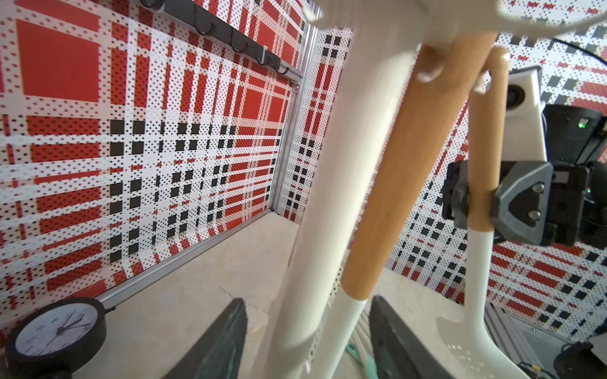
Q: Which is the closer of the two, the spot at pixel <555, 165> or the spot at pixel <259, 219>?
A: the spot at pixel <555, 165>
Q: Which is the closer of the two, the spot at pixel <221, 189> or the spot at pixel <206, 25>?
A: the spot at pixel <206, 25>
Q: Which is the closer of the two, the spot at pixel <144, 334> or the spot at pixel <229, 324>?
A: the spot at pixel <229, 324>
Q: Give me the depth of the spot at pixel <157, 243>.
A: roughly 48.2 centimetres
